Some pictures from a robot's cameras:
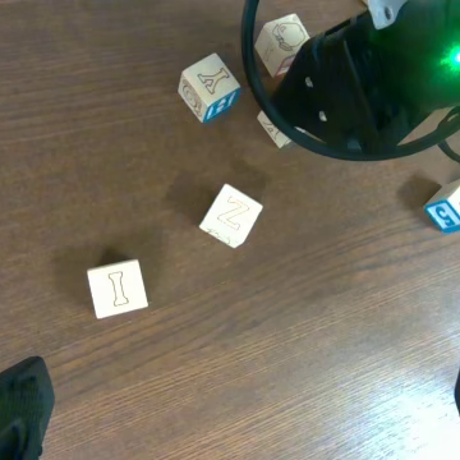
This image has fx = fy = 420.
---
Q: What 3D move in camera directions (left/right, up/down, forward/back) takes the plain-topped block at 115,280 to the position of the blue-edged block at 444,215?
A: right: 23.7cm, up: 4.3cm and forward: 8.6cm
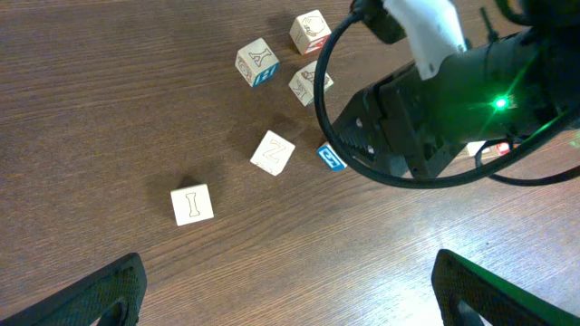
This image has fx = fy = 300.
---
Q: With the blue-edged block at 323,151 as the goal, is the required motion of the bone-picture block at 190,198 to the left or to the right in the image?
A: right
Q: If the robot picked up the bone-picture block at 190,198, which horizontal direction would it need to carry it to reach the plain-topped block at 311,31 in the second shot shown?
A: right
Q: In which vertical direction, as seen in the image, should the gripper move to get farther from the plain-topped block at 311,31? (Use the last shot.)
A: down
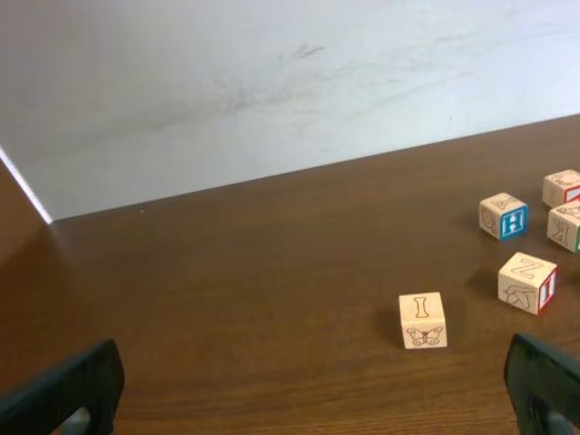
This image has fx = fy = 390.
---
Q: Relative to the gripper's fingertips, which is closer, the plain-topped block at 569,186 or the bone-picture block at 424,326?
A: the bone-picture block
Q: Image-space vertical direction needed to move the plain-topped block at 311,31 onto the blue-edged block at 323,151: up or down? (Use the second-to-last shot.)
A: down
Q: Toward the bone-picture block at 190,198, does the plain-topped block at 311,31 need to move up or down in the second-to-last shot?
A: down
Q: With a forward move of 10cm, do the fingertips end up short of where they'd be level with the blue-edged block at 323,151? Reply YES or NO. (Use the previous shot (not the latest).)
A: YES
